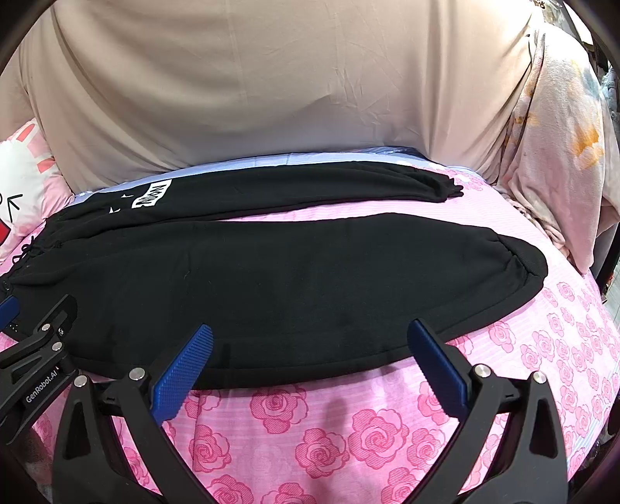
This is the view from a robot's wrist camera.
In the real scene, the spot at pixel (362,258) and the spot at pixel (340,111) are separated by 354 mm, point to point.
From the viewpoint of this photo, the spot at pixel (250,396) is 135 mm away.
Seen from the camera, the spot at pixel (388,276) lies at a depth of 209 mm.
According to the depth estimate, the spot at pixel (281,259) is 222 mm from the camera.
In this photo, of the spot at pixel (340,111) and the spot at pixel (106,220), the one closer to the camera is the spot at pixel (106,220).
